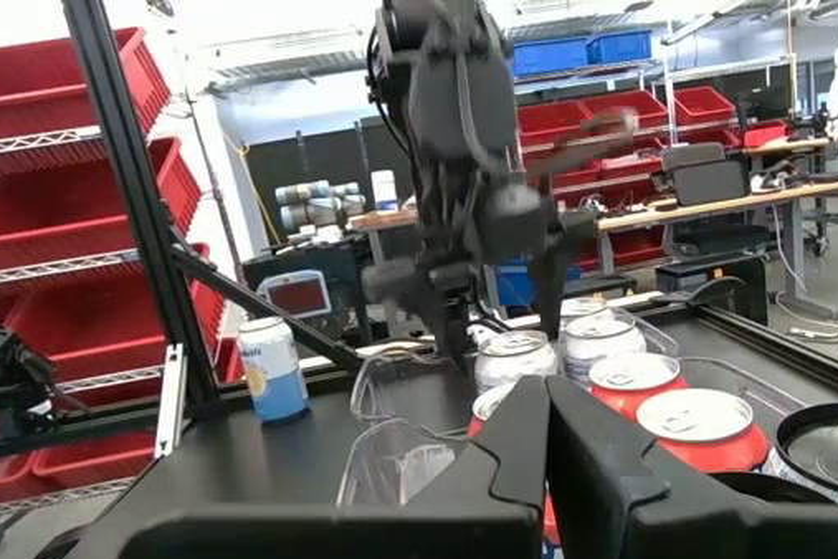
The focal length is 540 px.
For the light blue can located at [273, 374], is its width over 83 mm?
Nope
how far away is the red can located at [698, 419] from the camera in this shot
Reply in plain English.
I'd estimate 257 mm.
